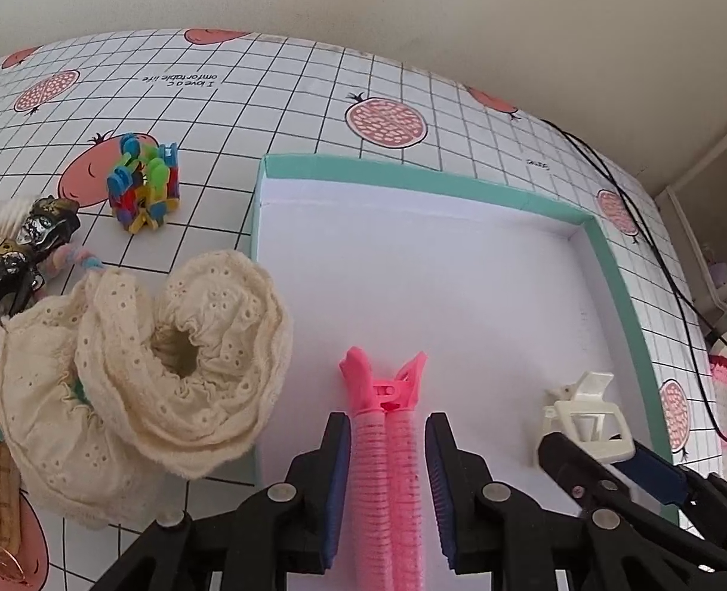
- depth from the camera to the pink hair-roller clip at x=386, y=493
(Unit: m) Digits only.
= 0.114
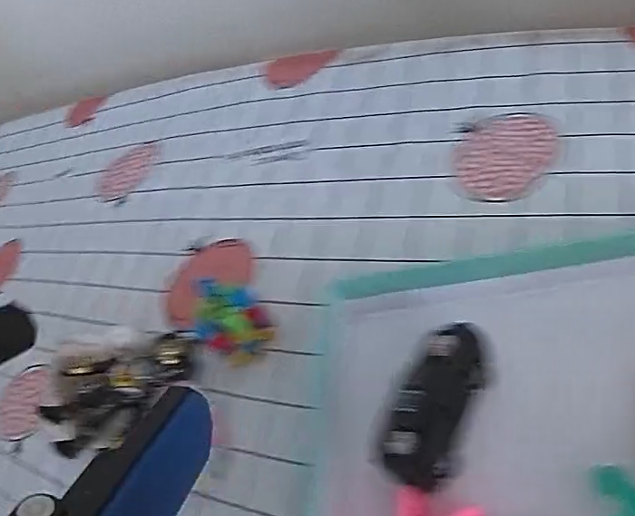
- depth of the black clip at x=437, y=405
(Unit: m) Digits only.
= 0.220
